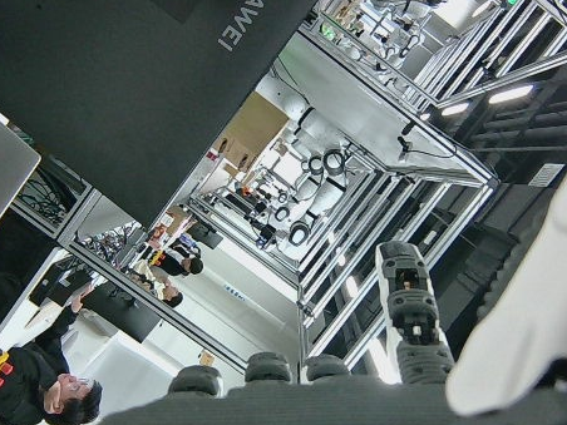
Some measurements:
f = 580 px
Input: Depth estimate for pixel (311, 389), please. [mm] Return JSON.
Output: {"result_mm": 116}
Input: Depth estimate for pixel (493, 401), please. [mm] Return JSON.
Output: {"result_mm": 90}
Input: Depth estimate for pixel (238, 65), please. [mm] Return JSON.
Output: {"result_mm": 635}
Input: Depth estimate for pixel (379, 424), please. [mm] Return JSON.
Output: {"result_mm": 102}
